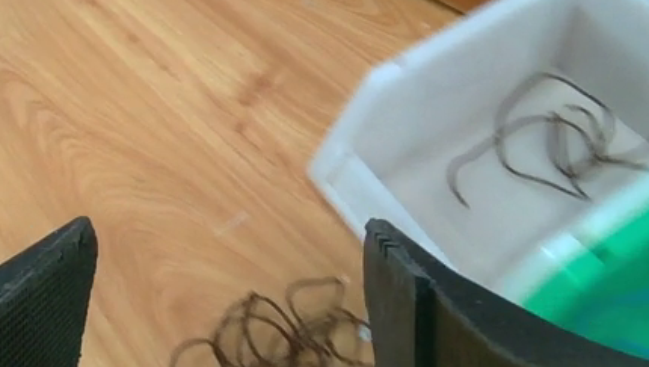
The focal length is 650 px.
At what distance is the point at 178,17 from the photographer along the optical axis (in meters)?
0.447

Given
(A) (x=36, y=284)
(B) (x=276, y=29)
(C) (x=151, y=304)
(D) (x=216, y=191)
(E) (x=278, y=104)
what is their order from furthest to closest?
(B) (x=276, y=29), (E) (x=278, y=104), (D) (x=216, y=191), (C) (x=151, y=304), (A) (x=36, y=284)

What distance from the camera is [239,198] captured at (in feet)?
1.209

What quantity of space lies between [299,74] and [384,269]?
0.969 feet

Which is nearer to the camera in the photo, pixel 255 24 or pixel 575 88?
pixel 575 88

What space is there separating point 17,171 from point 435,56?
25.9 cm

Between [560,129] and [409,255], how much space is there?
0.280 meters

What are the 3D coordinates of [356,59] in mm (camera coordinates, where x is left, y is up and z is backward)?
(-20, 80, -417)

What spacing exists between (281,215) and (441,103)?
0.105 metres

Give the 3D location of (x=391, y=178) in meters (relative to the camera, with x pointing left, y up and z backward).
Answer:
(-0.036, 0.003, -0.366)

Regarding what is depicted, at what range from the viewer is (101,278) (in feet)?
1.138

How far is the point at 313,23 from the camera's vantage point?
437 millimetres

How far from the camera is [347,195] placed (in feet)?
1.067

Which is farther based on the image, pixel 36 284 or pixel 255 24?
pixel 255 24

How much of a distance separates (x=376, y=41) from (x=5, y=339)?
1.184ft

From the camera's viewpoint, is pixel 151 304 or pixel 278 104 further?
pixel 278 104

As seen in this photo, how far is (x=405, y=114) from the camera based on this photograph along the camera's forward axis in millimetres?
335

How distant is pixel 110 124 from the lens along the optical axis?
1.315 ft

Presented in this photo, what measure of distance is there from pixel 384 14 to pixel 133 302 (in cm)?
24.6

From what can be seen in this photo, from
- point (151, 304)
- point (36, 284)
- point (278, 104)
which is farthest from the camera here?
point (278, 104)

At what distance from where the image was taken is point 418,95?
33.0cm

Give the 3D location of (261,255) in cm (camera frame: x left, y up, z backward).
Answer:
(3.4, -3.9, -35.0)

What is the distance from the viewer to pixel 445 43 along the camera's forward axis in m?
0.317
